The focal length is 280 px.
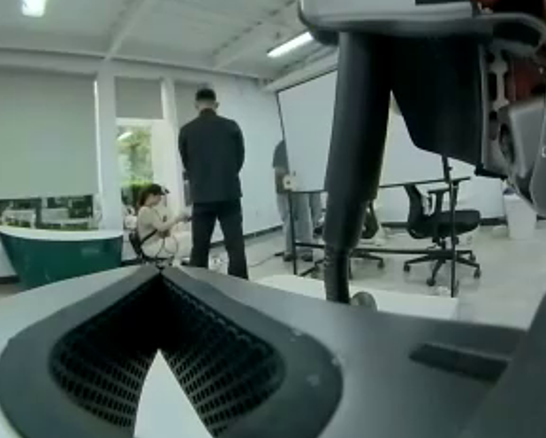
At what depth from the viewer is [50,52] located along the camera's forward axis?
86.87 inches

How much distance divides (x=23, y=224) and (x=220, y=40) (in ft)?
11.287

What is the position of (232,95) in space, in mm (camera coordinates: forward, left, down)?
(4296, 561, -1932)

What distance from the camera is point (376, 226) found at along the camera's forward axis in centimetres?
286.3

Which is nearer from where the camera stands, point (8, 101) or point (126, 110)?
point (8, 101)

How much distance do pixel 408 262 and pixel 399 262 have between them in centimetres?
28.6

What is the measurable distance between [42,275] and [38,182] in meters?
1.174

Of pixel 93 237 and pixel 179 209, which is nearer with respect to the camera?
pixel 93 237

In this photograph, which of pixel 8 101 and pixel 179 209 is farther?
pixel 179 209

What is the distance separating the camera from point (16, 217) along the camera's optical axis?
7.604 ft

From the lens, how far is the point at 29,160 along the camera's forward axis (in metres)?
2.323

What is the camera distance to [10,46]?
1699 mm

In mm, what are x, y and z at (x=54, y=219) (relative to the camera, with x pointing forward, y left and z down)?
(2676, 2417, 149)

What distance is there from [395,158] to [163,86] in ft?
10.069

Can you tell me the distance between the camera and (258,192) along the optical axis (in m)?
4.806

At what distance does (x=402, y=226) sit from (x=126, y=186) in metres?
3.757

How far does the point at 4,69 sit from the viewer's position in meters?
1.886

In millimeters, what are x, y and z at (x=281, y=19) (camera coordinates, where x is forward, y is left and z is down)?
(2899, -258, -2231)

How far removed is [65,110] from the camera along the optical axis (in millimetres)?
2543

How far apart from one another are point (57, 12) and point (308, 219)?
339.1cm

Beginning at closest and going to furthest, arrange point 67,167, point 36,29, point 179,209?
point 36,29 → point 67,167 → point 179,209

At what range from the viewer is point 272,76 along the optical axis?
4.666m

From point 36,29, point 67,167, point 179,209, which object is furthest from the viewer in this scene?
point 179,209
